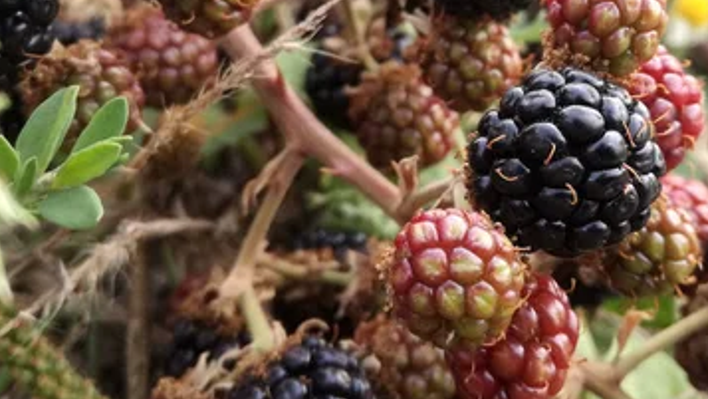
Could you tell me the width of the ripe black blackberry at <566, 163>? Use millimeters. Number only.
19
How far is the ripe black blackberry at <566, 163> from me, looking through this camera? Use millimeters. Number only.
144
